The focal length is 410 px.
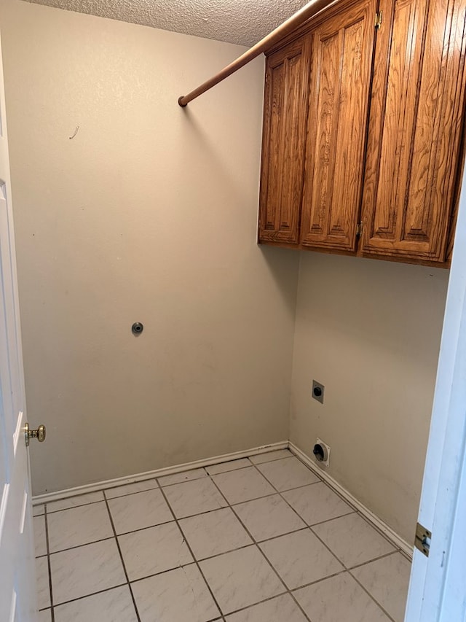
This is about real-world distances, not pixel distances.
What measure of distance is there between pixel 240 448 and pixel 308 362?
27.7 inches

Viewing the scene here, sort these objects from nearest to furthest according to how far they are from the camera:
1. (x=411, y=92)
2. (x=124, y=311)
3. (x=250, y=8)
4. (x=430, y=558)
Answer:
1. (x=430, y=558)
2. (x=411, y=92)
3. (x=250, y=8)
4. (x=124, y=311)

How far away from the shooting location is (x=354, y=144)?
161cm

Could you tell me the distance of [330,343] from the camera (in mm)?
2277

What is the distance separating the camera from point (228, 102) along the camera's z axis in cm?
214

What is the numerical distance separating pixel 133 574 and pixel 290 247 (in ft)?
5.31

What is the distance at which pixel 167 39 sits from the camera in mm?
1963

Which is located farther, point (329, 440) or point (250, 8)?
point (329, 440)

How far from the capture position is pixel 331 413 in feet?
7.53

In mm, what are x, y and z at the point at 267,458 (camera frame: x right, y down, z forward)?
(219, 933, 2578)

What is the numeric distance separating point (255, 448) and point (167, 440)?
0.59 m

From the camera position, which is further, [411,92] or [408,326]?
[408,326]

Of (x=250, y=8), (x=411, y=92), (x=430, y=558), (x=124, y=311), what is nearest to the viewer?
(x=430, y=558)

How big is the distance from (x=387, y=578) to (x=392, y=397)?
2.44 ft

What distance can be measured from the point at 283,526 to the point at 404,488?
1.97 feet

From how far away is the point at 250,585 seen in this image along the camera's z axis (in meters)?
1.65

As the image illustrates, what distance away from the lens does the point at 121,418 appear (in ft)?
7.33

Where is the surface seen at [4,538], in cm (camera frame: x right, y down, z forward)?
(-43, 43, 77)

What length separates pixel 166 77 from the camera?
6.53ft

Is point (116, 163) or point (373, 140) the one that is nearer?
point (373, 140)

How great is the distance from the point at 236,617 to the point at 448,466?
50.5 inches

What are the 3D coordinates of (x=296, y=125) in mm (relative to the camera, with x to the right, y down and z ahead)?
(305, -889, 1947)

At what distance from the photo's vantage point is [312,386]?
8.05 feet
